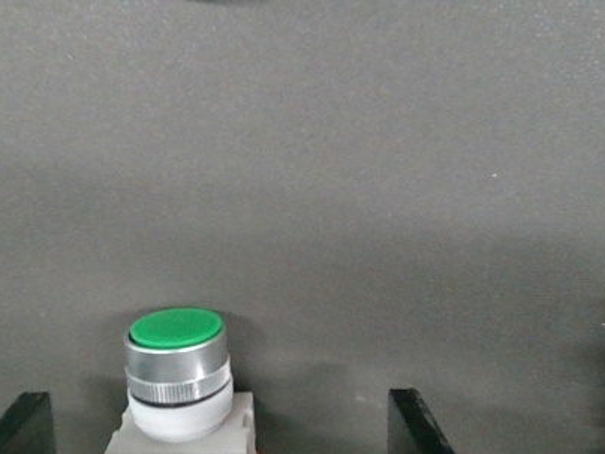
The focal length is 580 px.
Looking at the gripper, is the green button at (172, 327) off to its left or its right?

Left, that's it.

